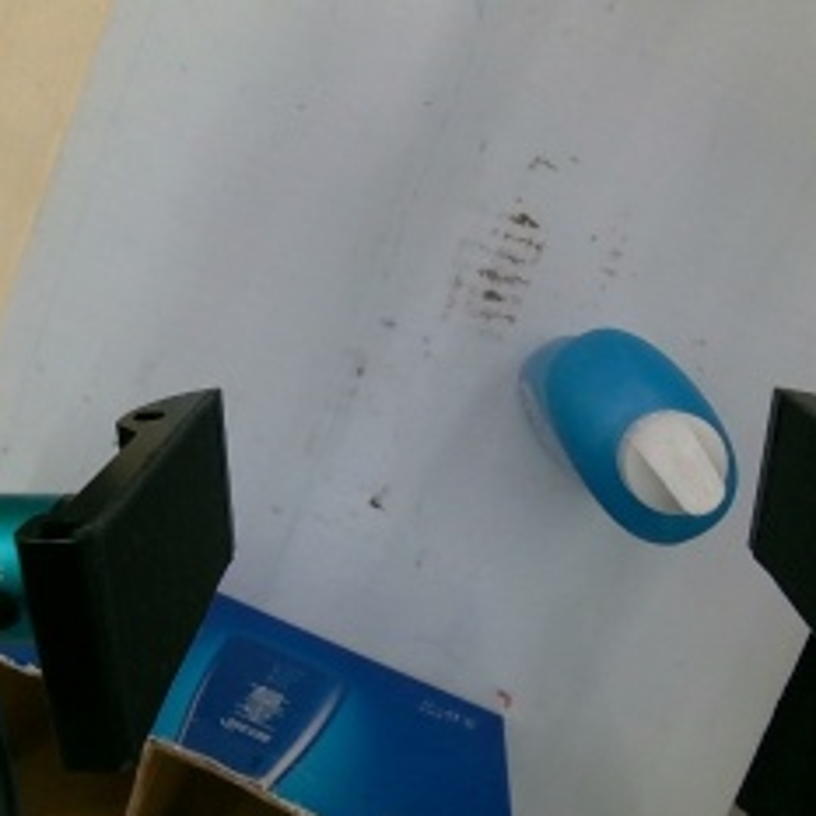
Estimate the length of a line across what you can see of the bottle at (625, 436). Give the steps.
Actual span ≈ 4.9 cm
Opposite edges: (583, 475), (689, 379)
Span in the image = √((689 - 583)² + (475 - 379)²) = 143 px
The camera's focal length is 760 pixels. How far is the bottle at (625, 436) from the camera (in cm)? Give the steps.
Distance from the camera = focal length · actual span / span in the image = 760 · 4.9 / 143 = 26.0 cm
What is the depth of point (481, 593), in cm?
44.0
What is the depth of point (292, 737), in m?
0.326
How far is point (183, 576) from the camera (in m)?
0.090
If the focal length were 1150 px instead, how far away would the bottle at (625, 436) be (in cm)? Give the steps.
Distance from the camera = focal length · actual span / span in the image = 1150 · 4.9 / 143 = 39.4 cm
